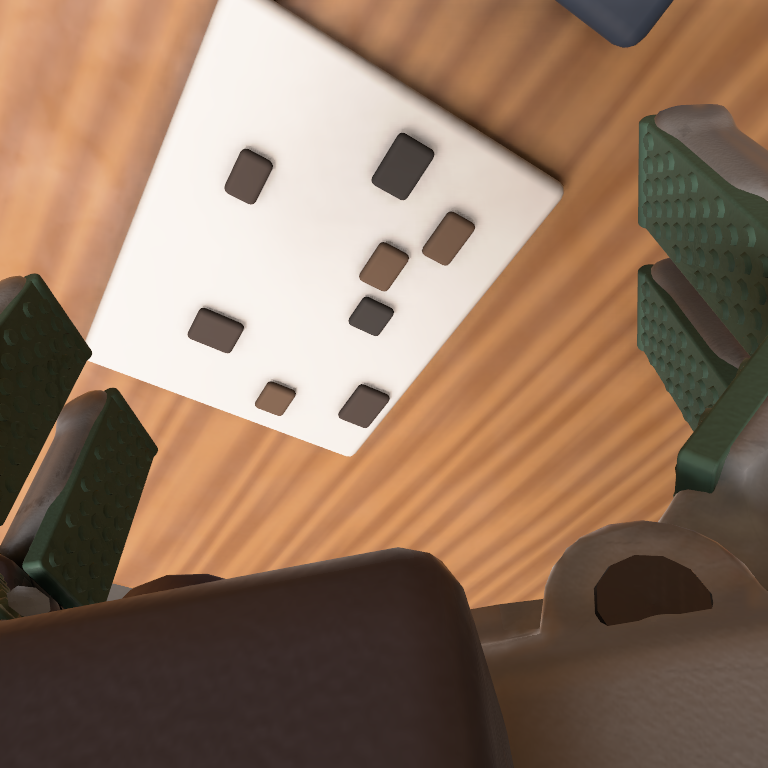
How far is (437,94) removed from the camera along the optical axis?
0.302m

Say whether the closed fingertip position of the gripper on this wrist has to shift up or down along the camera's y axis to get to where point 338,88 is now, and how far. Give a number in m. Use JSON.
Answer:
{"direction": "up", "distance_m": 0.113}

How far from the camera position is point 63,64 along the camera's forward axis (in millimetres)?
285

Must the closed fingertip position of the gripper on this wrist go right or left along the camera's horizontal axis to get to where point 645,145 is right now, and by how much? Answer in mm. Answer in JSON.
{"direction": "right", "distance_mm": 49}

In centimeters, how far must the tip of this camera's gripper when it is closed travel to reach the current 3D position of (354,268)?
21.5

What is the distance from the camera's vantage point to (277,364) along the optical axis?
0.384 m

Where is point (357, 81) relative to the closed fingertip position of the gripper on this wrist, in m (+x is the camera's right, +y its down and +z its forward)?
(-0.006, -0.116, 0.150)

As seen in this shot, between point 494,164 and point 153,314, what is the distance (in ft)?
0.639

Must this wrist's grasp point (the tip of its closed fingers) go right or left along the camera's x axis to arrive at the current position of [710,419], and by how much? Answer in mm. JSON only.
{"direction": "right", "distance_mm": 36}

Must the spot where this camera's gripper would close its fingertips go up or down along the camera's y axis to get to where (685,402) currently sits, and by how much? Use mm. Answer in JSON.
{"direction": "down", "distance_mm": 19}

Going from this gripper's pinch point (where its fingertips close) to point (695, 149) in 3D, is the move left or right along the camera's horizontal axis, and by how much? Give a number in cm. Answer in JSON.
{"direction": "right", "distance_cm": 5.2}

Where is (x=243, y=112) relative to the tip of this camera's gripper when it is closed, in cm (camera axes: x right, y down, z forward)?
(-5.7, -10.5, 15.6)

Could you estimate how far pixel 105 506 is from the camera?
132 mm

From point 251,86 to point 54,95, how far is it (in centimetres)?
9.0

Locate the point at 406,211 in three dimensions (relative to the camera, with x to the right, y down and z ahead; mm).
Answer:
(11, -85, 326)

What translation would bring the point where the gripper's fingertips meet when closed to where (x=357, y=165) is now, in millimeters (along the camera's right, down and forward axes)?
(-7, -87, 174)

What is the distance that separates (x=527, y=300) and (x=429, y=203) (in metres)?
0.091

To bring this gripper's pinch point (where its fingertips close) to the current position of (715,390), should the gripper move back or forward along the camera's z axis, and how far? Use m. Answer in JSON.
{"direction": "back", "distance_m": 0.028}

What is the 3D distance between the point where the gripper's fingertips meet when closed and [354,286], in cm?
22.0

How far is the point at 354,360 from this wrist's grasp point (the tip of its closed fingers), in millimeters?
250
